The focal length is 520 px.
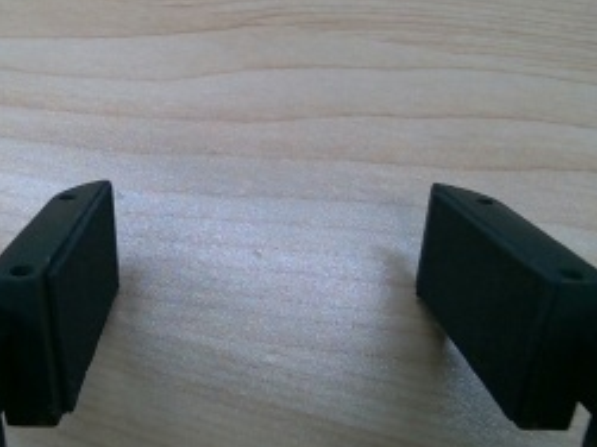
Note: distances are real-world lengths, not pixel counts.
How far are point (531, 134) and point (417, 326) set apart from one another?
0.193 ft

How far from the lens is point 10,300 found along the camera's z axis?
60 mm

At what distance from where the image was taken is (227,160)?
0.386ft

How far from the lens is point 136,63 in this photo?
12.8 centimetres

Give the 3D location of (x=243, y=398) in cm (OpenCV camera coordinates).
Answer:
(-1.0, 3.2, 9.5)

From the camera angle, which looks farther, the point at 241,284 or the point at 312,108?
the point at 312,108

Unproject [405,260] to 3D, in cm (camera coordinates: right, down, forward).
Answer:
(2.2, 0.8, 11.2)

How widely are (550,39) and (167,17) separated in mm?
104

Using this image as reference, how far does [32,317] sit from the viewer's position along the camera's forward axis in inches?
2.40

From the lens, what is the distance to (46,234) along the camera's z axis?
69 mm

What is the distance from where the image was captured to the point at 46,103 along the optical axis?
0.390 feet

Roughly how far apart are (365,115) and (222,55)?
0.040 metres

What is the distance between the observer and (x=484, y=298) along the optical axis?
3.00 inches

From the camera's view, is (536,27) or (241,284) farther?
(536,27)

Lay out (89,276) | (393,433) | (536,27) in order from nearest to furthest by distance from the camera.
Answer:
(89,276) < (393,433) < (536,27)

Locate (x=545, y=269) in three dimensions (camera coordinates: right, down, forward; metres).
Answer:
(0.029, 0.005, 0.066)

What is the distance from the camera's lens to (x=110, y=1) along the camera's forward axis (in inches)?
5.39

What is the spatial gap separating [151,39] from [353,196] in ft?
0.224

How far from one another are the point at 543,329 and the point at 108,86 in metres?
0.106

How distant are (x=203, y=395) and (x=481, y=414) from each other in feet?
0.165

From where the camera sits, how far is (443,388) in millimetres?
101

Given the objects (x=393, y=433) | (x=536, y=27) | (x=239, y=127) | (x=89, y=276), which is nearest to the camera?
(x=89, y=276)

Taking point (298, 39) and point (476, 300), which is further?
point (298, 39)
